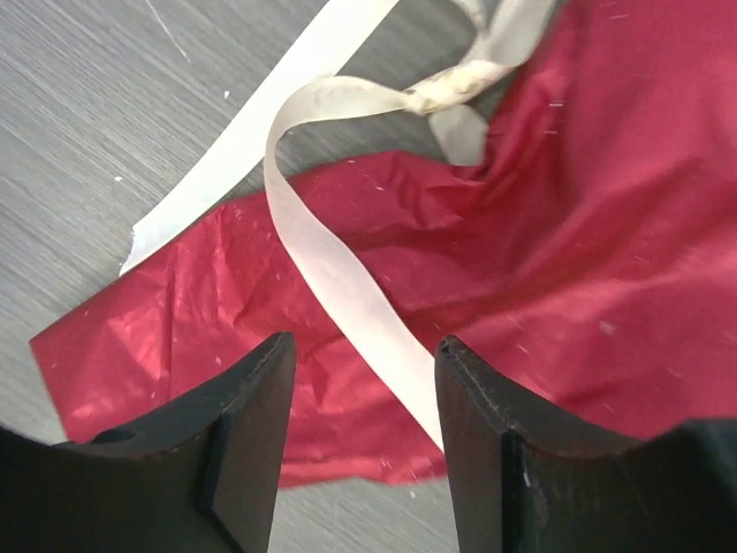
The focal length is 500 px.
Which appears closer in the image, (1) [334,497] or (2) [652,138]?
(2) [652,138]

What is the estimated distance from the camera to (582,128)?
17.8cm

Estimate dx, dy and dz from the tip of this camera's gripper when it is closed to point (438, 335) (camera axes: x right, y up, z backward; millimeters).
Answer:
(32, -5, -64)

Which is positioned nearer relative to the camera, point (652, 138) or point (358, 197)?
point (652, 138)

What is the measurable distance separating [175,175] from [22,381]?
15.7 centimetres

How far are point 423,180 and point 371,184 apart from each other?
0.027m

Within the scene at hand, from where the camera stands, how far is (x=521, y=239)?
0.627ft

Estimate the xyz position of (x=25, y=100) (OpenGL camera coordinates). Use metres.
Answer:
(-0.175, 0.090, -0.254)

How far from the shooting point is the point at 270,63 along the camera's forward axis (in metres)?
0.242

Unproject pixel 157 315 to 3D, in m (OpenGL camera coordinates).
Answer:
(-0.102, -0.019, -0.242)

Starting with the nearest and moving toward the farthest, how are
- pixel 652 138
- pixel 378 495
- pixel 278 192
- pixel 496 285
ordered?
1. pixel 652 138
2. pixel 496 285
3. pixel 278 192
4. pixel 378 495

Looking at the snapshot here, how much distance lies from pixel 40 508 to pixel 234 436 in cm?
4.3

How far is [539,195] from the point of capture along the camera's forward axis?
0.626 ft

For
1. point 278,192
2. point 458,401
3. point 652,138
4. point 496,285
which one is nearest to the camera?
point 458,401

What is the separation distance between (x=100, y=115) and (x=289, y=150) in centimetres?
9.8

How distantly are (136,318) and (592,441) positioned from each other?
22.5cm

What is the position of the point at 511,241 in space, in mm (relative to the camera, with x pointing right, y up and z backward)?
(56, 14, -194)

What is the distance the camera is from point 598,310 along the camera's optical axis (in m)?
0.195

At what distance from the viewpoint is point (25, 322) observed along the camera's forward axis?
28.1 cm

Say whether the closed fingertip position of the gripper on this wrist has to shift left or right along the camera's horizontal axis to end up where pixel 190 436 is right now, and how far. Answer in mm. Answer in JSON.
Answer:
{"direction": "left", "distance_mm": 24}

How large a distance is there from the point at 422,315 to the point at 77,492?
0.165 metres

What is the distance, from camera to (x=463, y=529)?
0.105m

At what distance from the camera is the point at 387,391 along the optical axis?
23.2 centimetres

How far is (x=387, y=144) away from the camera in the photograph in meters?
0.245

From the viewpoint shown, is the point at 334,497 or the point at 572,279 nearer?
the point at 572,279

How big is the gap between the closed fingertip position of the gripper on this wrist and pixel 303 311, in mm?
81

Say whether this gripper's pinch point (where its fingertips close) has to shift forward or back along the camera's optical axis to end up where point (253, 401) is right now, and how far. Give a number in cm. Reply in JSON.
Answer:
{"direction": "back", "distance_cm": 5.3}
